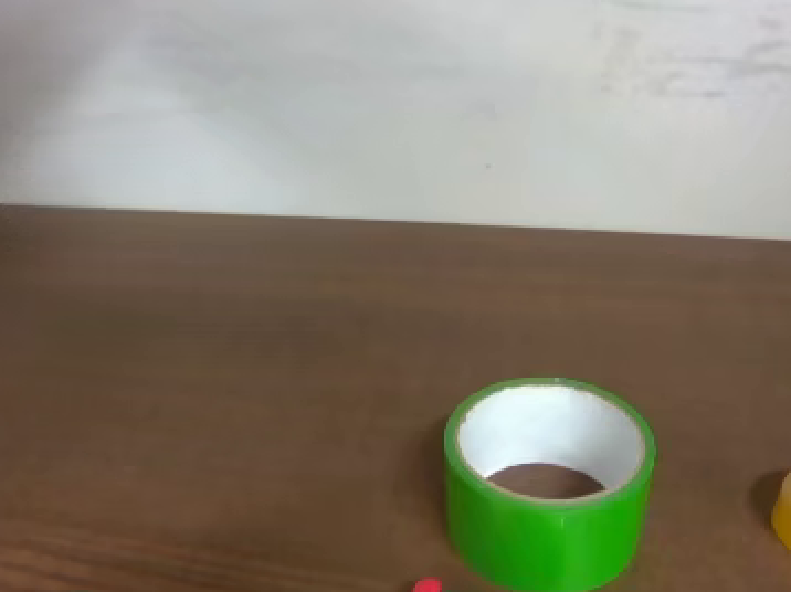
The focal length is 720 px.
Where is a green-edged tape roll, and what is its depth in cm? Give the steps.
Pixel: (551, 546)
Endpoints: (447, 487), (648, 487)
Apparent size = 648 - 447 = 201 px
True size ≈ 8.0 cm
Distance from the camera = focal length * true size / apparent size = 720 * 8.0 / 201 = 28.7 cm
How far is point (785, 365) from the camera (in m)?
0.44
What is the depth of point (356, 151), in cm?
61.1
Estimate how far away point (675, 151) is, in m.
0.57
